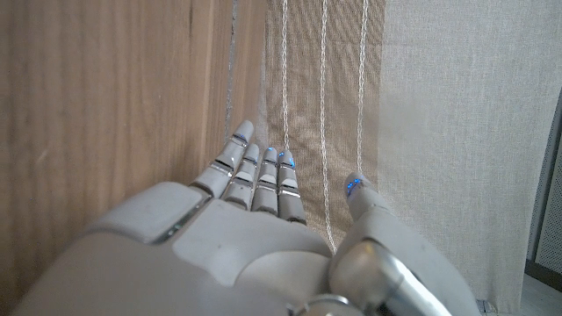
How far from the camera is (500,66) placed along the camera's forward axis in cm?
52.6

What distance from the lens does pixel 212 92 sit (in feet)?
0.763

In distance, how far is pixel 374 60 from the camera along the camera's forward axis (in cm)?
53.5

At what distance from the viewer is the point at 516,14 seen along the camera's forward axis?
51.0cm

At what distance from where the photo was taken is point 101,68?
0.097 m

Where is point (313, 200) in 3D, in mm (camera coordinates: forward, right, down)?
(588, 86, 98)

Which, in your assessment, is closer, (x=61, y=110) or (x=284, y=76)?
(x=61, y=110)

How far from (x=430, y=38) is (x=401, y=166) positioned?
1.060 ft

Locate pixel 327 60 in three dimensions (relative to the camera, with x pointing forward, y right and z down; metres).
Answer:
(0.540, 0.120, -0.266)

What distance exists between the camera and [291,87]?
21.76 inches

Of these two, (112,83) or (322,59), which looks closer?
(112,83)

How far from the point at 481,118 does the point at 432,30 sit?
0.264 m

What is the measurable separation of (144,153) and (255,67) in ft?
1.308

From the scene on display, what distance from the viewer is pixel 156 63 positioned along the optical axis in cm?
13.5

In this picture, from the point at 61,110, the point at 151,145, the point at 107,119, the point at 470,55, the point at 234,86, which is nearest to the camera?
the point at 61,110

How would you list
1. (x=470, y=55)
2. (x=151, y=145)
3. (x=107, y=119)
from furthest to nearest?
(x=470, y=55) > (x=151, y=145) > (x=107, y=119)

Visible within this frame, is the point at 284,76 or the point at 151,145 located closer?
the point at 151,145

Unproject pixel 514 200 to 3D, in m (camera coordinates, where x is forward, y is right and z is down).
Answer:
(0.568, 0.664, 0.095)

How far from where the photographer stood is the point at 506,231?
1.906 ft

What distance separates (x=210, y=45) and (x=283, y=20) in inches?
16.10

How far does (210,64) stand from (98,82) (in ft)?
0.454

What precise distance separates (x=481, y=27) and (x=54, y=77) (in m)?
0.809

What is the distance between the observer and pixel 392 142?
1.847 ft
